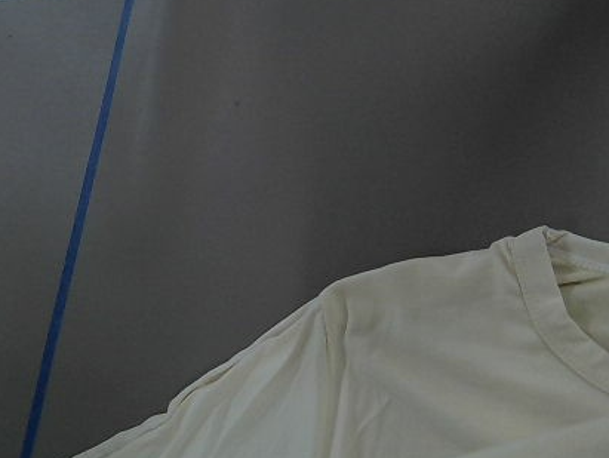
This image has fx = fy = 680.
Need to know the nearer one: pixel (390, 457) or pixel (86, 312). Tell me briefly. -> Out of pixel (390, 457) and pixel (86, 312), closest to the camera is pixel (390, 457).
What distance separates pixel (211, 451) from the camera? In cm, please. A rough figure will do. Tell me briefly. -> From the lens, pixel (211, 451) is about 42 cm away.
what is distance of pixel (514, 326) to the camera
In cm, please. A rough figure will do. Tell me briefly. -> In camera coordinates, pixel (514, 326) has a depth of 37 cm.
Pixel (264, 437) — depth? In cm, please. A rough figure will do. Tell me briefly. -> Seen from the camera, pixel (264, 437) lies at a depth of 41 cm.
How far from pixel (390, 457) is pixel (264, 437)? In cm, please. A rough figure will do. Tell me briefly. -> The segment joining pixel (264, 437) and pixel (390, 457) has a length of 8 cm.
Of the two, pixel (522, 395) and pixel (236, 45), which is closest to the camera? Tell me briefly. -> From the camera's viewpoint, the closer of pixel (522, 395) and pixel (236, 45) is pixel (522, 395).
